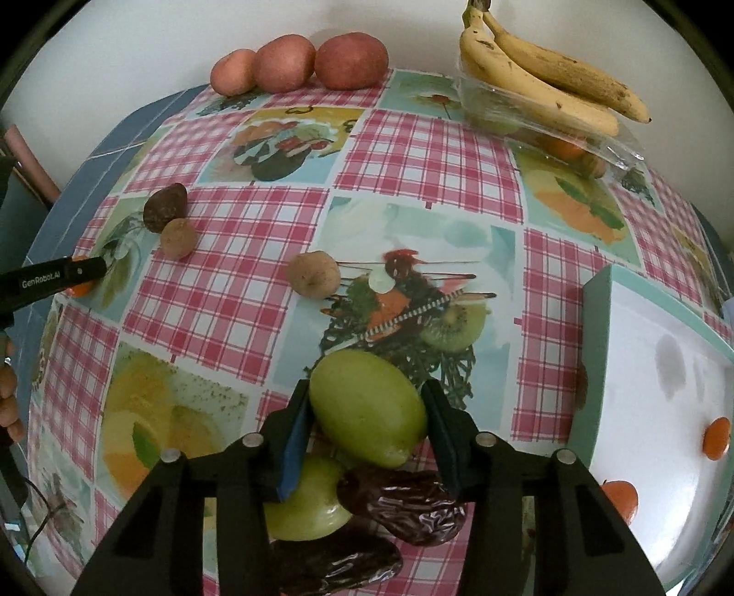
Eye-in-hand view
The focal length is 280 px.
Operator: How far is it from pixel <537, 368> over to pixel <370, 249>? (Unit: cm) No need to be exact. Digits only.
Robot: 11
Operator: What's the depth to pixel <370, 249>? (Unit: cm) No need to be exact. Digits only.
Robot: 15
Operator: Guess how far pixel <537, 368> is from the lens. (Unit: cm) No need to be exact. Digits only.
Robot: 12
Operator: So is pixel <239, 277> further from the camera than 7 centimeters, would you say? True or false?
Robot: True
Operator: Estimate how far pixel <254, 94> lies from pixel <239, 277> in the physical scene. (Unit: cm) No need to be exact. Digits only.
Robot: 27
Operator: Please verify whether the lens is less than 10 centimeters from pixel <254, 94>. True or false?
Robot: False
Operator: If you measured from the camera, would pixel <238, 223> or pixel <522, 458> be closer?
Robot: pixel <522, 458>
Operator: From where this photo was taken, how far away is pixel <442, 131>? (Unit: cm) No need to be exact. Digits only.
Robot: 19
